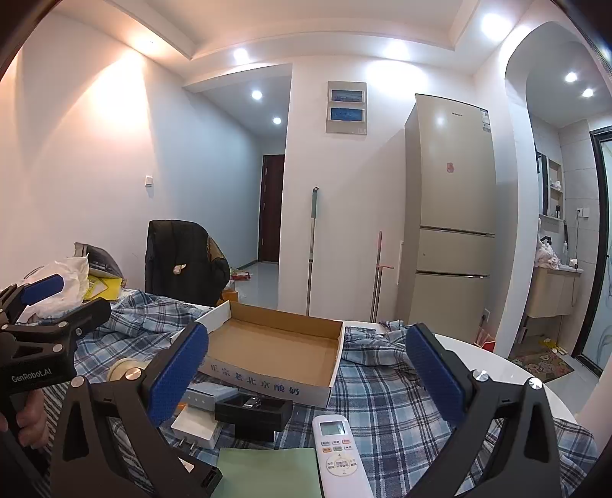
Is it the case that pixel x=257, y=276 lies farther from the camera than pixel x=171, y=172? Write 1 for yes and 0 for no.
1
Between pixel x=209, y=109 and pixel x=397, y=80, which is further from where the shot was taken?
Pixel x=209, y=109 is deeper.
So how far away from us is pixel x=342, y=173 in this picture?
5.5 ft or so.
